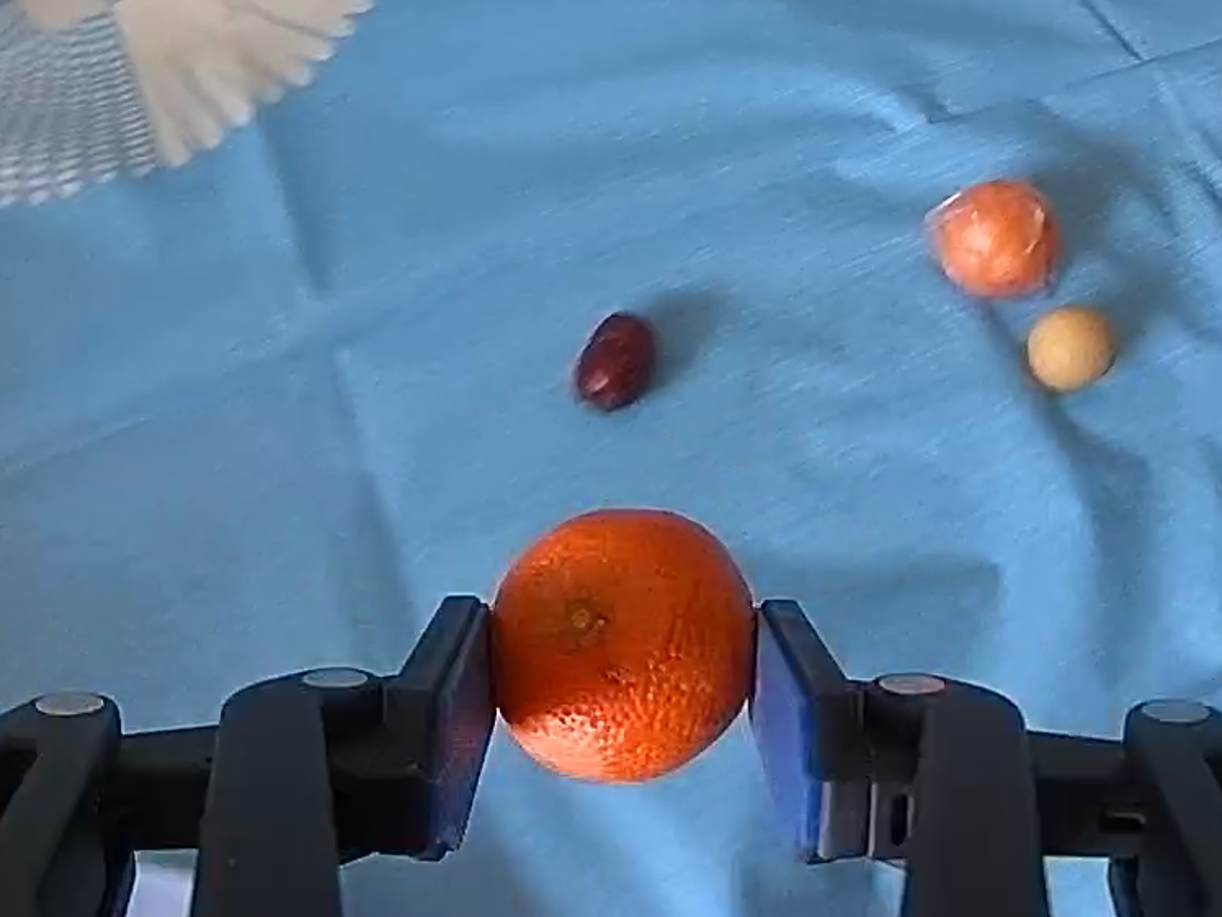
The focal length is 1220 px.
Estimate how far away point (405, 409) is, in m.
0.371
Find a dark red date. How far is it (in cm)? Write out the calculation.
Pixel: (613, 373)
Edge pixels: (595, 407), (641, 317)
Size in the image = sqrt((641 - 595)^2 + (407 - 317)^2) = 101 px
Real size: about 3.1 cm
Distance from the camera = focal length * real size / size in the image = 1220 * 3.1 / 101 = 37.4 cm
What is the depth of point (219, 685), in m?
0.322
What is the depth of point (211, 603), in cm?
33.6
